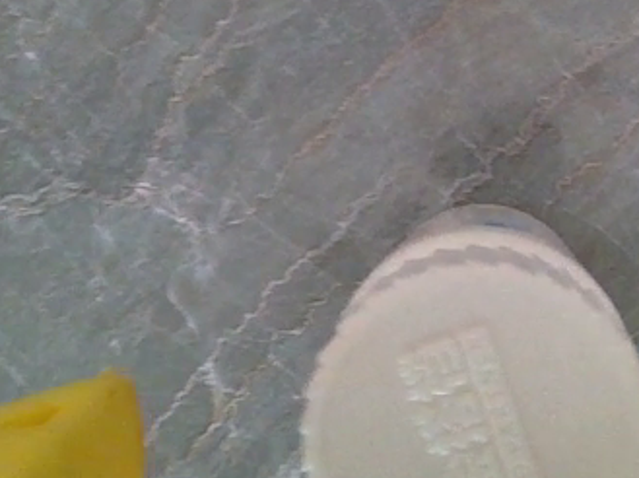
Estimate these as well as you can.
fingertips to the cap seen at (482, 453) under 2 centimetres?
Yes.
